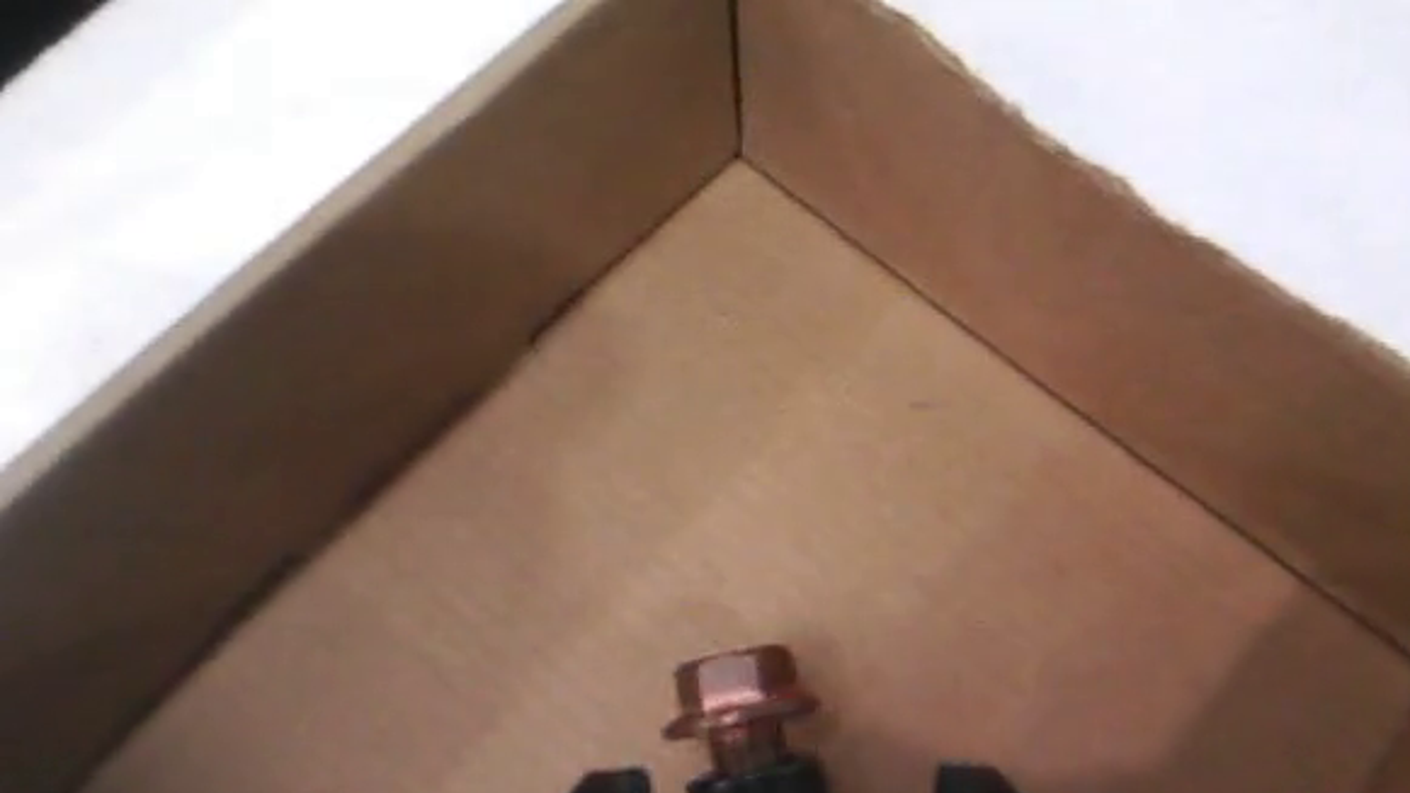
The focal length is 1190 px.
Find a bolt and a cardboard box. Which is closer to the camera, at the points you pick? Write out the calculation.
Bolt: pixel (741, 692), depth ≈ 15.9 cm
Cardboard box: pixel (719, 333), depth ≈ 20.9 cm
Comparison: 15.9 < 20.9
Answer: bolt
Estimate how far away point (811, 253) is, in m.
0.215
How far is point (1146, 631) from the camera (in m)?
0.193
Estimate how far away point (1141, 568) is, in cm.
19.6
